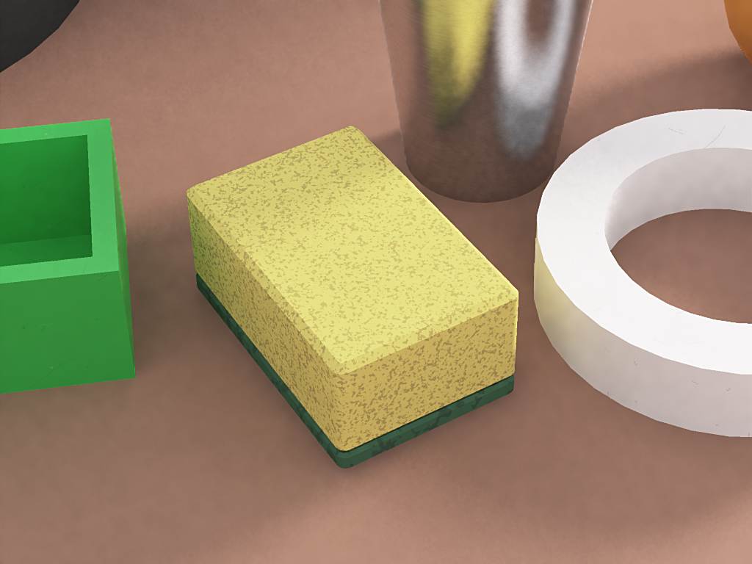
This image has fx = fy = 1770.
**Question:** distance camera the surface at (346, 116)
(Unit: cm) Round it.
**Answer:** 58 cm.

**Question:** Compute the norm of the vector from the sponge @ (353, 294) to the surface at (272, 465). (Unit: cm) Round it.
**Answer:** 5 cm.

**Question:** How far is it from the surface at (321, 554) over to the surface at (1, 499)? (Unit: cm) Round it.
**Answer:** 9 cm.

